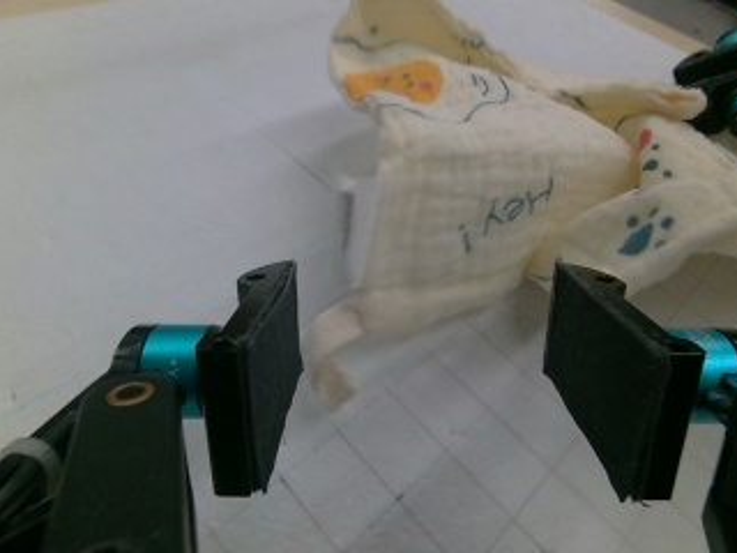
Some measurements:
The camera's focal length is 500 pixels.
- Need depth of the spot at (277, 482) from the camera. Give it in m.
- Approx. 0.128 meters
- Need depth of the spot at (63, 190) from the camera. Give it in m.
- Approx. 0.181 meters
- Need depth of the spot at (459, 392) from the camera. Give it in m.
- Approx. 0.153 meters
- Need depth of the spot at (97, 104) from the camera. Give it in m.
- Approx. 0.215 meters
